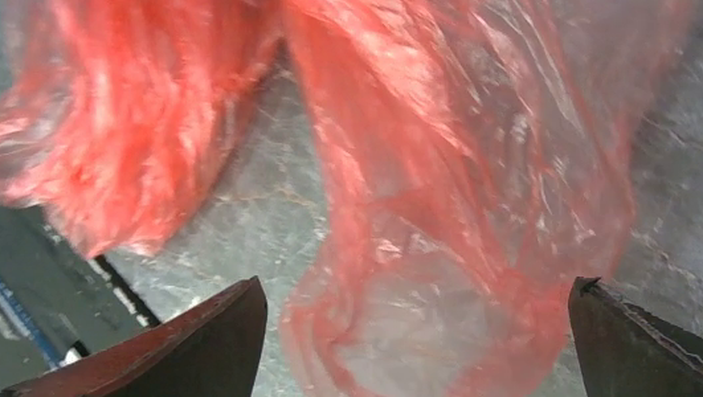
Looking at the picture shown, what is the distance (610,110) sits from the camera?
0.173 meters

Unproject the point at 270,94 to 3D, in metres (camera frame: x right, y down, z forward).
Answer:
(-0.033, -0.043, 0.248)

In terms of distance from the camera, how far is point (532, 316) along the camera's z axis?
18.1cm

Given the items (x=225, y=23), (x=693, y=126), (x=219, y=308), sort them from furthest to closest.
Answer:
(x=225, y=23) > (x=693, y=126) > (x=219, y=308)

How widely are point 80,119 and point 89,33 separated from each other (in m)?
0.032

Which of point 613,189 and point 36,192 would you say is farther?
point 36,192

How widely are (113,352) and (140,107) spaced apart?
0.490ft

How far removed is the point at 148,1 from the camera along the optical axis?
8.70 inches

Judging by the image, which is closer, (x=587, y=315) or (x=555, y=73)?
(x=587, y=315)

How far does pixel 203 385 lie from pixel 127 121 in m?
0.149

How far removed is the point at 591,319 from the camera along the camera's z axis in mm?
125

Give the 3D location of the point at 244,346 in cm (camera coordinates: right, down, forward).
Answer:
(-2.4, 3.4, 13.5)

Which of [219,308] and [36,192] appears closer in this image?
[219,308]

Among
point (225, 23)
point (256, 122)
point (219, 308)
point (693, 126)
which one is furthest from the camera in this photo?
point (256, 122)

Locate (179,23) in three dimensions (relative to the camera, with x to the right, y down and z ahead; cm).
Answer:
(-6.3, -6.5, 22.4)

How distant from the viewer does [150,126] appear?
235 mm

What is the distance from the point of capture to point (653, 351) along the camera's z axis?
0.295 feet

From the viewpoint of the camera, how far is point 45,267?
0.323 metres

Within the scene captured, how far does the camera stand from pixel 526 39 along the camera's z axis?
174mm

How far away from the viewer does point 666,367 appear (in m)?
0.084

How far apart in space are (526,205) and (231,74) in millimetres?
127

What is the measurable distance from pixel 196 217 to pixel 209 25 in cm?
8.6

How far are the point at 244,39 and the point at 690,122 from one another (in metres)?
0.165
